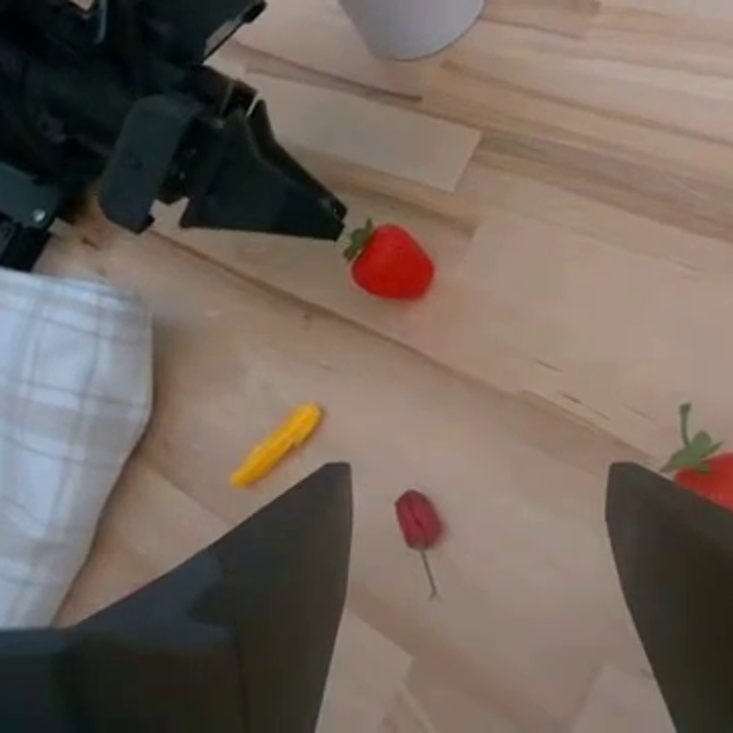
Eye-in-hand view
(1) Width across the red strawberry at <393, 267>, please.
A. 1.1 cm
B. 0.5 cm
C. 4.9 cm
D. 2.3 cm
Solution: C.
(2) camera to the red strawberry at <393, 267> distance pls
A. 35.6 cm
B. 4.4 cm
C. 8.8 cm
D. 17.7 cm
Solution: A.
